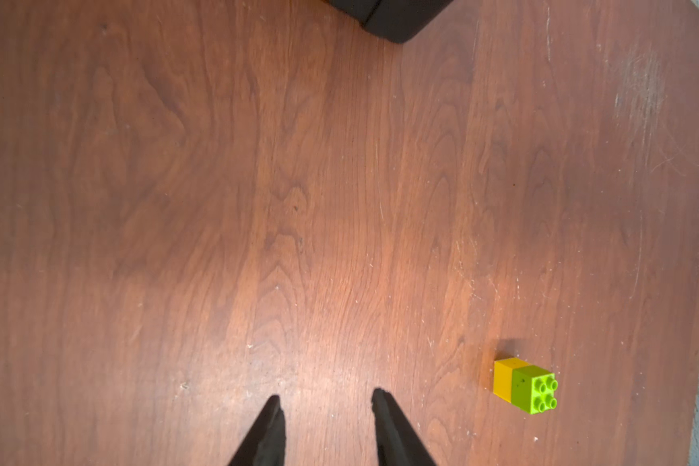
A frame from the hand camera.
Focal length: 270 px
### The lime-green brick near x=535, y=384: move left or right to align with the gripper?
(A) left (B) right
(A) left

### Should the yellow brick near x=503, y=366 be moved right or left so that it lands in the horizontal middle of the photo?
(A) left (B) right
(A) left

### So if the arm pushes the gripper 7 inches forward, do the fingertips end up past the yellow brick near x=503, y=366 or not?
(A) Yes (B) No
(A) Yes

### Quick check: if the gripper pushes 2 inches straight ahead, do the fingertips go beyond the lime-green brick near x=535, y=384?
(A) Yes (B) No
(B) No

